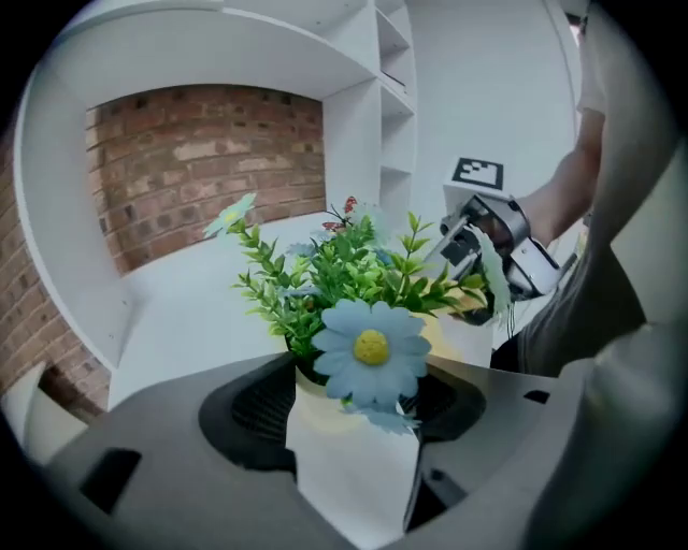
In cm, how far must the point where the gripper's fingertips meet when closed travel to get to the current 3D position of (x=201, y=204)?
55.5

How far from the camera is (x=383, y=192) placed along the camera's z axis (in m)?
0.713

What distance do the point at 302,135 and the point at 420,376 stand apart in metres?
0.745

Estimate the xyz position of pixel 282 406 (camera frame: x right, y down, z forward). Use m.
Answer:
(-0.042, 0.088, 0.086)

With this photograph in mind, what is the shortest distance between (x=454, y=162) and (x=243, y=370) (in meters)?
0.259

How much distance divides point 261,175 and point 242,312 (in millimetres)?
456

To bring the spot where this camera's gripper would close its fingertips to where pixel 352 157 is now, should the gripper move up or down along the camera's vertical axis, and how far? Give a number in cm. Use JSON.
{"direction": "up", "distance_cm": 42.6}

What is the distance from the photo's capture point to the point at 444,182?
13.5cm

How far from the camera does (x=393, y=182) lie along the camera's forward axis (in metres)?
0.656

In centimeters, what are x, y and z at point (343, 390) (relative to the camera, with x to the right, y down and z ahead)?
(-0.1, 6.1, 7.4)

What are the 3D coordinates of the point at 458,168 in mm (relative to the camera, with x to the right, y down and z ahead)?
(119, -112, 133)

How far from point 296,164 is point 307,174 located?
0.211ft

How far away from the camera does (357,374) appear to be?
0.079m

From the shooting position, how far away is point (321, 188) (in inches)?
25.89

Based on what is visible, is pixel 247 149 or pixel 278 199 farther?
pixel 278 199

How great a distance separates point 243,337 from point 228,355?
34 millimetres

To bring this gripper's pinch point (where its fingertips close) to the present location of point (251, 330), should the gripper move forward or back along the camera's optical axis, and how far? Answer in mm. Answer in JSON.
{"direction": "forward", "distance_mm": 116}

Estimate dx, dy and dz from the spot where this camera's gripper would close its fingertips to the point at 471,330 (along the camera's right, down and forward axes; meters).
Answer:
(0.194, 0.037, 0.105)

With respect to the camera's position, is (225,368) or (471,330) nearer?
(225,368)

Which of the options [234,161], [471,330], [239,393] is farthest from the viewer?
[234,161]

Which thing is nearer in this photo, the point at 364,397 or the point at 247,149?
the point at 364,397

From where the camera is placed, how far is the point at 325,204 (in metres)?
0.700

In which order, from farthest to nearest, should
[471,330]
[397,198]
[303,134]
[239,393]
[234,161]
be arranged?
[397,198] → [303,134] → [234,161] → [471,330] → [239,393]

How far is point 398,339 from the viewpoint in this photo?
0.084m

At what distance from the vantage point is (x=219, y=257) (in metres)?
0.387

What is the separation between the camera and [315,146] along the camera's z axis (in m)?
0.553

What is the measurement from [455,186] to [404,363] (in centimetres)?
15.8
